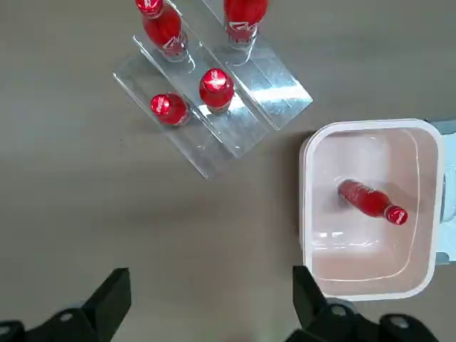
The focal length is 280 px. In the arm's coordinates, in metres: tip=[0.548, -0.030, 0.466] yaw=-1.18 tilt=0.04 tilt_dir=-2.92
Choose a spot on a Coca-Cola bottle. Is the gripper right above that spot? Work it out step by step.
Coca-Cola bottle: at (372, 202)
Where the gripper would land: (227, 164)
Gap right in the image ≈ 0.263 m
Gap up in the image ≈ -0.057 m
Image right, in the arm's axes = (cos(yaw), sin(yaw)) = (cos(-1.18), sin(-1.18)) = (0.381, -0.925)
Image up, in the arm's axes = (-sin(yaw), cos(yaw)) = (0.925, 0.381)
Move = gap right · image right + gap up · image up = 0.263 · (0.381, -0.925) + (-0.057) · (0.925, 0.381) = (0.047, -0.265) m
New position = tip + move = (0.548, -0.030) + (0.047, -0.265) = (0.595, -0.295) m
Distance to move = √(0.047² + (-0.265)²) = 0.269 m
Lined up (within 0.02 m)? 0.269 ≥ 0.02, so no
